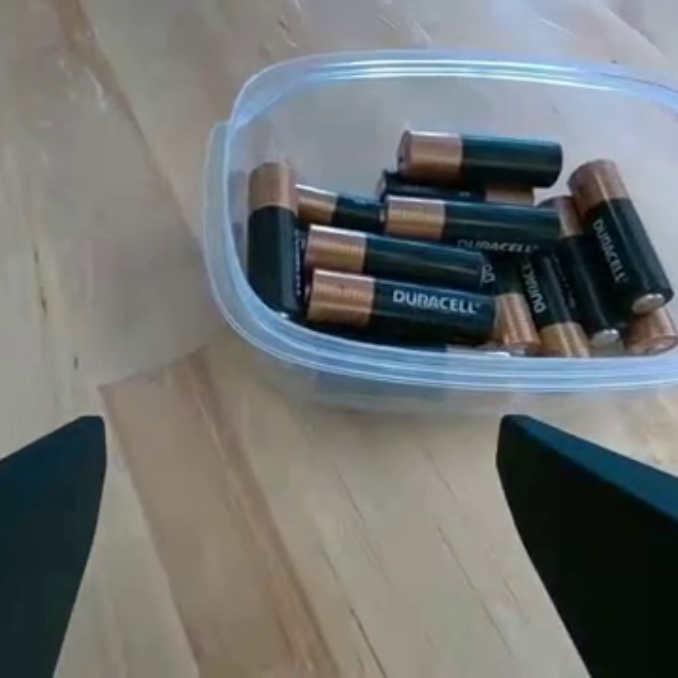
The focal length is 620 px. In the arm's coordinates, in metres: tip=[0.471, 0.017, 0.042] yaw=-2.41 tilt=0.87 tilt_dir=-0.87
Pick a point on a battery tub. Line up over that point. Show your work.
Battery tub: at (505, 225)
Going straight down, the gripper lands at: (285, 521)
Error right in the image ≈ 0.062 m
Error up in the image ≈ 0.078 m
Image right, in the arm's axes = (cos(yaw), sin(yaw)) = (cos(-2.41), sin(-2.41)) = (-0.744, -0.668)
Image up, in the arm's axes = (-sin(yaw), cos(yaw)) = (0.668, -0.744)
Move = error right · image right + error up · image up = 0.062 · (-0.744, -0.668) + 0.078 · (0.668, -0.744) = (0.006, -0.099) m
New position = tip + move = (0.471, 0.017) + (0.006, -0.099) = (0.477, -0.082) m
Length of the move = √(0.006² + (-0.099)²) = 0.099 m
Lined up already (within 0.02 m)? 0.099 ≥ 0.02, so no
